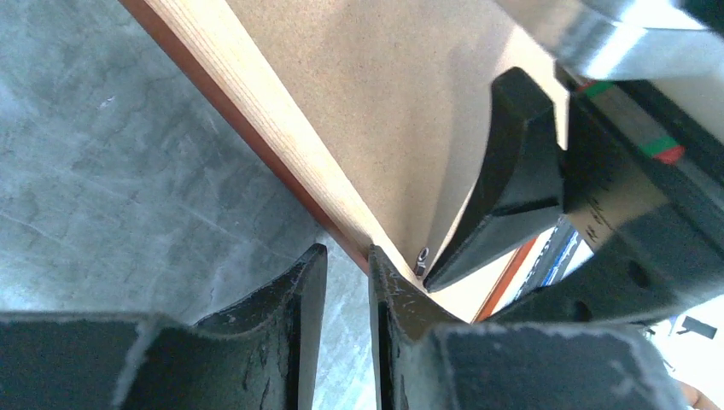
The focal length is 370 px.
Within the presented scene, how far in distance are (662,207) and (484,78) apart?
112 mm

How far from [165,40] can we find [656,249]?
0.420ft

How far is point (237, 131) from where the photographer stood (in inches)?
4.48

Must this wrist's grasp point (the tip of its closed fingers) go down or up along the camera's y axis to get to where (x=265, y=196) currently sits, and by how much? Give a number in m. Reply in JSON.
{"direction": "up", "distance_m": 0.021}

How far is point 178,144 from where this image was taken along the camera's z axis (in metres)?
0.10

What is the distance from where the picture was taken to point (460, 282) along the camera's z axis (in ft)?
0.80

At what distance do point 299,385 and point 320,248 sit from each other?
5.6 cm

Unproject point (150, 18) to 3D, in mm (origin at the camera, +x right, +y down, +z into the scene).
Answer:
(-49, -44, 85)

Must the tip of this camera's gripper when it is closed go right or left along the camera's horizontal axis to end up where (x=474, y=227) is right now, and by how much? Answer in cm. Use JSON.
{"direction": "right", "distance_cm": 5.5}

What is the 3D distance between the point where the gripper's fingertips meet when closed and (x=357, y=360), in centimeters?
9.1

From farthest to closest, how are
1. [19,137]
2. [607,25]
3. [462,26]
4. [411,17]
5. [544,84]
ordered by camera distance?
1. [544,84]
2. [462,26]
3. [411,17]
4. [19,137]
5. [607,25]

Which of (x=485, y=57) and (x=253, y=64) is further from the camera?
(x=485, y=57)

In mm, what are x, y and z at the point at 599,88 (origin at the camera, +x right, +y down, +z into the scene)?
(67, -33, 102)

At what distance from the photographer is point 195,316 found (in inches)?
4.95

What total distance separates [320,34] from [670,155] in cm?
9.9

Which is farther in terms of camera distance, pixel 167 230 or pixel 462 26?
pixel 462 26

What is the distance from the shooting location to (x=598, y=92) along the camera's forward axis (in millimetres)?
102

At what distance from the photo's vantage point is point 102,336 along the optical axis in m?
0.03

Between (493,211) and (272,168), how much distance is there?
88 millimetres

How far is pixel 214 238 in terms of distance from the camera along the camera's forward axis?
12.1cm

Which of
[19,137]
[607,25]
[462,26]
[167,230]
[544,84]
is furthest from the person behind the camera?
[544,84]

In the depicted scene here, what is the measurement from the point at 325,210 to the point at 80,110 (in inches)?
2.91

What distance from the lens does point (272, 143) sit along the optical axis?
10.6 cm

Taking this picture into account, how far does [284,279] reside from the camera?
10.2cm

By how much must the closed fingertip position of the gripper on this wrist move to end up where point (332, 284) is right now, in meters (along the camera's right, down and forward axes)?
(-0.007, 0.018, 0.021)

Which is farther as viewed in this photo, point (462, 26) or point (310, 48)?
point (462, 26)

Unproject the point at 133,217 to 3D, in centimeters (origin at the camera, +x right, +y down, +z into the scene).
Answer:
(-6.3, 0.3, 10.2)
